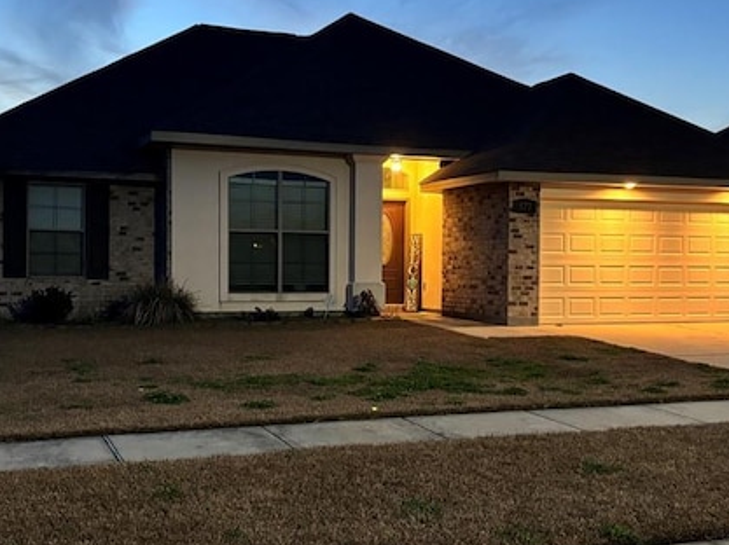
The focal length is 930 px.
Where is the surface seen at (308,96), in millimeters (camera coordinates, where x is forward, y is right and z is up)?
(19557, -1166, 3673)

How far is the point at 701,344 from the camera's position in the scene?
48.4 ft

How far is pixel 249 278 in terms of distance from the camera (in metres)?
18.1

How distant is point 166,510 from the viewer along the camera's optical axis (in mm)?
5386

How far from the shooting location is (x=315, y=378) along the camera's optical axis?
10.7 metres

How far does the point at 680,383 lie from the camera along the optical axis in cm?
1058

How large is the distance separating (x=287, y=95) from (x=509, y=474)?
1429 centimetres

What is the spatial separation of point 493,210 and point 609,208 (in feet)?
7.50

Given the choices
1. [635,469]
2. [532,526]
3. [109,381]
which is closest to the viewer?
[532,526]

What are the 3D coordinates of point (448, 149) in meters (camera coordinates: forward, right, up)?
(18.99, 1.71, 2.52)

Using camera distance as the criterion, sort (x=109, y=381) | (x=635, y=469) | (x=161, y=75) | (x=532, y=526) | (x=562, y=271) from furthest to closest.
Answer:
1. (x=161, y=75)
2. (x=562, y=271)
3. (x=109, y=381)
4. (x=635, y=469)
5. (x=532, y=526)

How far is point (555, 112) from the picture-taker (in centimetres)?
1932

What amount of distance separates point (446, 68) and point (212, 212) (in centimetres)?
763

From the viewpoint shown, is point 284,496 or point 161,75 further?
point 161,75

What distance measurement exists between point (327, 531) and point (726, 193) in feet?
50.1

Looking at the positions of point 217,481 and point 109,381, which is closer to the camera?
point 217,481

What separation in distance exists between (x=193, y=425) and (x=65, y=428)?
1.02 meters

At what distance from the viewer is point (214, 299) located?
17.8 metres

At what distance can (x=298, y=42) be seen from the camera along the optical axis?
22.8 m

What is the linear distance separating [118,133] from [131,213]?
2.01 metres

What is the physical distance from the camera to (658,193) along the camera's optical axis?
17802 millimetres

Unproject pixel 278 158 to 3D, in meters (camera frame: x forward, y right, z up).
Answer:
(17.93, -1.64, 2.20)
